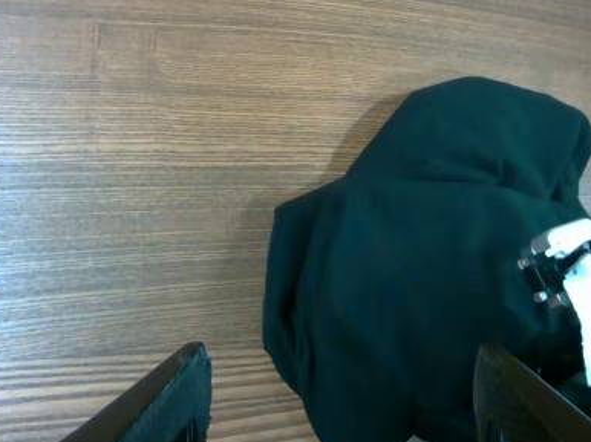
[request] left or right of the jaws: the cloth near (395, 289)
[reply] Right!
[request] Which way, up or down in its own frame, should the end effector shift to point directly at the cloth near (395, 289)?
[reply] Move down.
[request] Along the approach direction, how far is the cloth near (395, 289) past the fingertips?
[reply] It's 18.2 centimetres.
